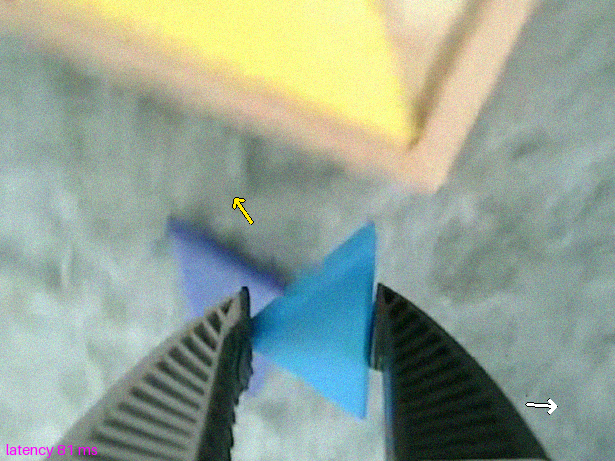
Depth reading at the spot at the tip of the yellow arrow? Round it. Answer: 6 inches
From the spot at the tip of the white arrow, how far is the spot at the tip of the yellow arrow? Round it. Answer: 5 inches
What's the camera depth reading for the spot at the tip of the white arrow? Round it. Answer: 7 inches
